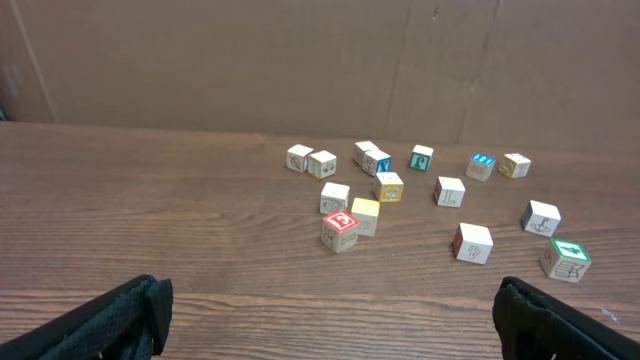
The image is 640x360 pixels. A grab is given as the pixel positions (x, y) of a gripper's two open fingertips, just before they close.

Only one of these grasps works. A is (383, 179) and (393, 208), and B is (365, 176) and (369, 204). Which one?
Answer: A

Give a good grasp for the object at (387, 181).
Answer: [[368, 192], [404, 192]]

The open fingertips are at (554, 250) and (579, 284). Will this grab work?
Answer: Yes

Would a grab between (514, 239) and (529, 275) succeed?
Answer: No

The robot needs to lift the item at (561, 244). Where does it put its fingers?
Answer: [[541, 243], [583, 291]]

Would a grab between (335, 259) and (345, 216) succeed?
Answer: No

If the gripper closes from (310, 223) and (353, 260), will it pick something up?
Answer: Yes

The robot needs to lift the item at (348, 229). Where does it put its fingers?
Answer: [[322, 218], [362, 256]]

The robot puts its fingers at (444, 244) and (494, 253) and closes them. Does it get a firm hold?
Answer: Yes

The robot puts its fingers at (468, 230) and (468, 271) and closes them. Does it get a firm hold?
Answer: Yes

